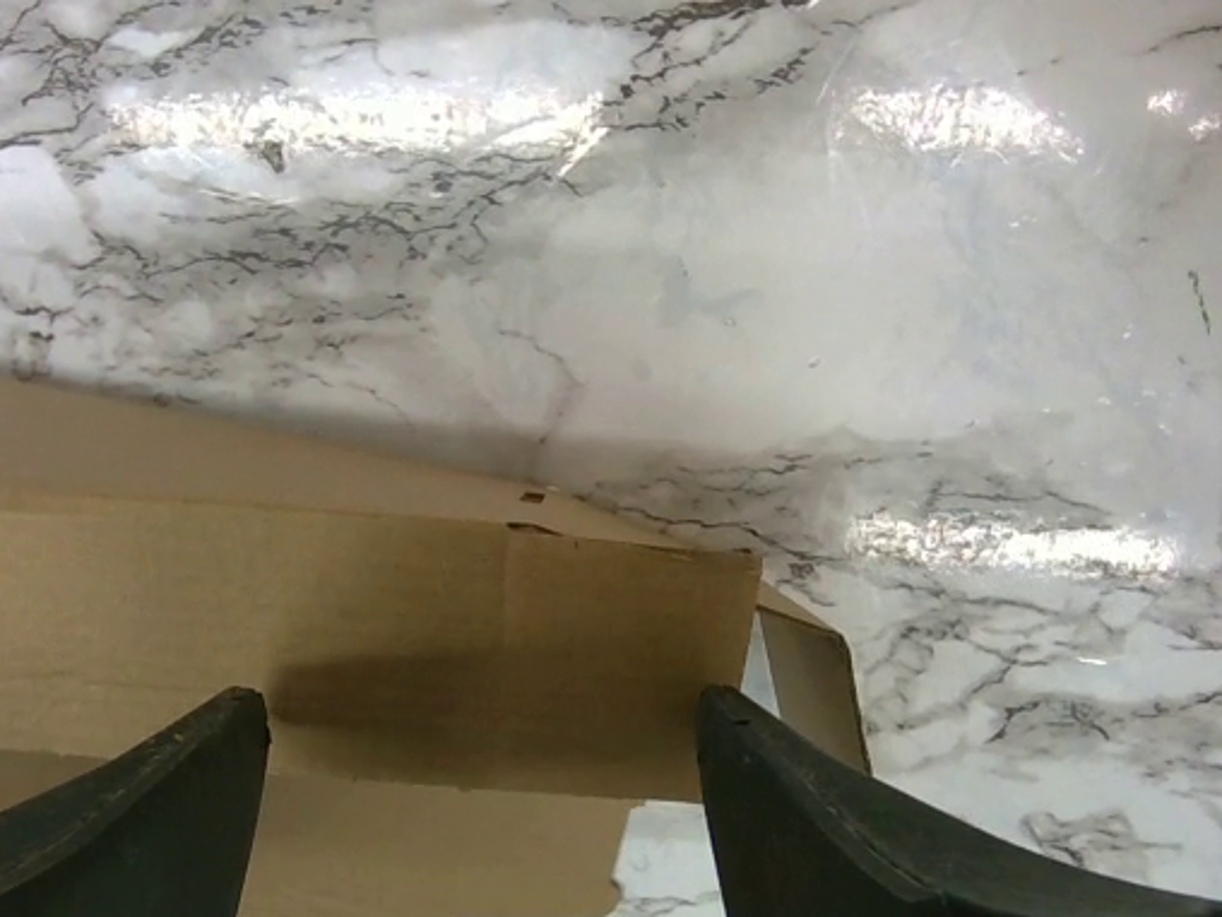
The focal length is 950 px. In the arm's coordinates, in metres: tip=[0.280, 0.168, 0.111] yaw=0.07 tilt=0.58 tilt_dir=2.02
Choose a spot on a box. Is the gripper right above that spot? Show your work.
Box: at (10, 571)
Where the gripper would land: (491, 684)
Error right in the picture ≈ -0.078 m
Error up in the picture ≈ 0.019 m
Picture right, in the arm's axes = (cos(yaw), sin(yaw)) = (cos(0.07), sin(0.07)) = (0.998, 0.070)
Picture up, in the arm's axes = (-sin(yaw), cos(yaw)) = (-0.070, 0.998)
Move = error right × picture right + error up × picture up = -0.078 × (0.998, 0.070) + 0.019 × (-0.070, 0.998) = (-0.079, 0.014) m
New position = tip + move = (0.280, 0.168) + (-0.079, 0.014) = (0.201, 0.182) m
Length of the move = √((-0.079)² + 0.014²) = 0.080 m
Lined up (within 0.02 m)? 0.080 ≥ 0.02, so no
